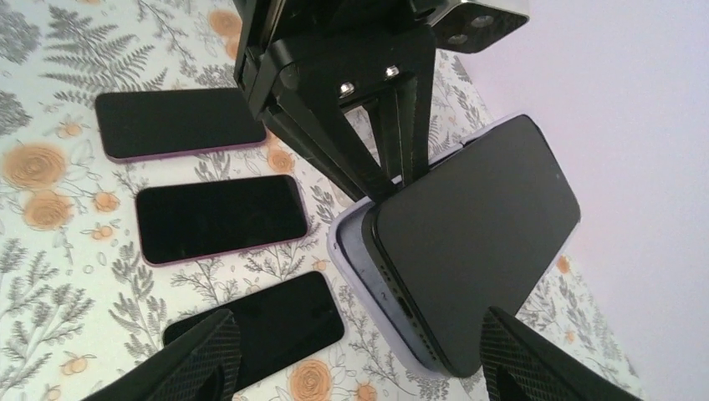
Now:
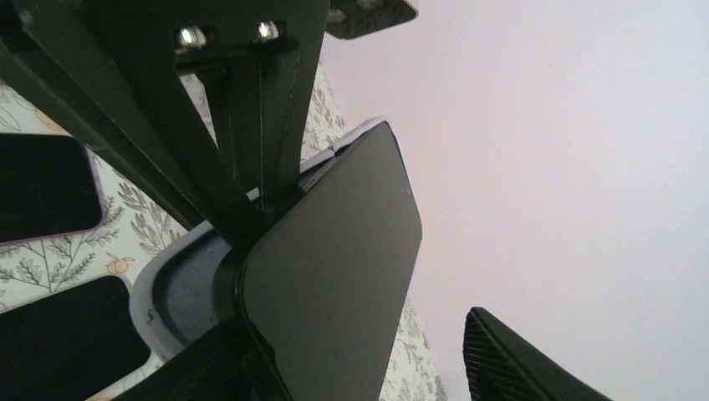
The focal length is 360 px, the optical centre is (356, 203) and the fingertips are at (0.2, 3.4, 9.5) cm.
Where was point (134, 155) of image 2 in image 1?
[325, 158]
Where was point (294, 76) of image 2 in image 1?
[415, 95]
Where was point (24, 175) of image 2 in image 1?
[263, 202]
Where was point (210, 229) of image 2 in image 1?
[369, 201]
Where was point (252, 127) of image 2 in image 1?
[396, 134]
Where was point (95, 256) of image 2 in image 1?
[305, 257]
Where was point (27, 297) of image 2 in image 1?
[269, 283]
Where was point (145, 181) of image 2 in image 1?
[332, 174]
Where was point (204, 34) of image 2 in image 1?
[353, 84]
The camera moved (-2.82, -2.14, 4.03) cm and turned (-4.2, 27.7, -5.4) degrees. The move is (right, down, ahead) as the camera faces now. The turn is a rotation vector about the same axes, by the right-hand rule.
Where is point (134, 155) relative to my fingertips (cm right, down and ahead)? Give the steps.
Same point in image 1: (325, 158)
Lens distortion: small
With the camera's turn undone = (325, 158) rotated by (4.2, -27.7, 5.4) degrees = (131, 107)
Shift in y = 107 - 155 = -48 px
Pixels from centre = 107 - 203 = -96 px
Depth = (focal length * move down - pixels from centre * move ahead) / shift = (360 * (-2.14) - (-96) * 4.03) / (-48) = (-770.4 - (-386.88)) / (-48) = -383.52 / (-48) = 8.0 cm
Right of the camera = (x - centre x) * depth / focal length = (134 - 356) * 8.0 / 360 = -4.9 cm
Down from the camera = (y - centre y) * depth / focal length = (155 - 203) * 8.0 / 360 = -1.1 cm
Offset = (right, down, depth) - fingertips = (-4.9, -1.1, 8.0) - (0.2, 3.4, 9.5) = (-5.1, -4.5, -1.5) cm
Would the fingertips close on that exact spot? no
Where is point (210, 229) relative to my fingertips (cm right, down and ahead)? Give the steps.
Same point in image 1: (369, 201)
Lens distortion: small
With the camera's turn undone = (369, 201) rotated by (4.2, -27.7, 5.4) degrees = (185, 165)
Shift in y = 165 - 229 = -64 px
Pixels from centre = 165 - 203 = -38 px
Depth = (focal length * move down - pixels from centre * move ahead) / shift = (360 * (-2.14) - (-38) * 4.03) / (-64) = (-770.4 - (-153.14)) / (-64) = -617.26 / (-64) = 9.6 cm
Right of the camera = (x - centre x) * depth / focal length = (210 - 356) * 9.6 / 360 = -3.9 cm
Down from the camera = (y - centre y) * depth / focal length = (229 - 203) * 9.6 / 360 = 0.7 cm
Offset = (right, down, depth) - fingertips = (-3.9, 0.7, 9.6) - (0.2, 3.4, 9.5) = (-4.1, -2.7, 0.1) cm
Would the fingertips close on that exact spot? no
